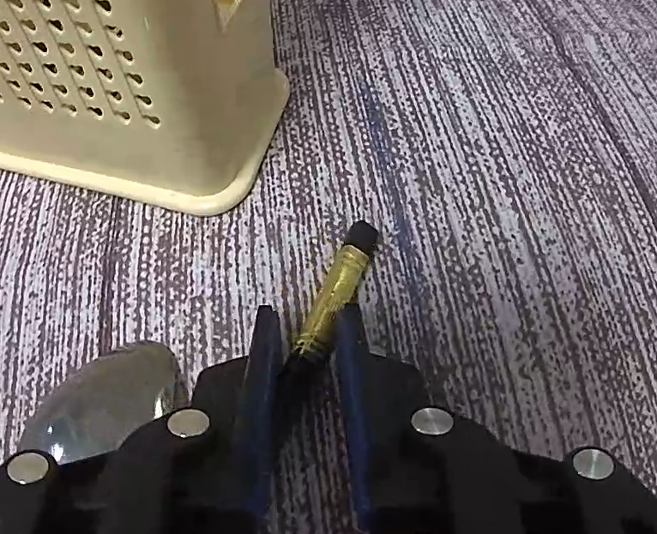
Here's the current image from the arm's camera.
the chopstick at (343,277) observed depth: 134mm
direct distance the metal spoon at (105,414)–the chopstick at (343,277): 69mm
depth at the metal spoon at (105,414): 117mm
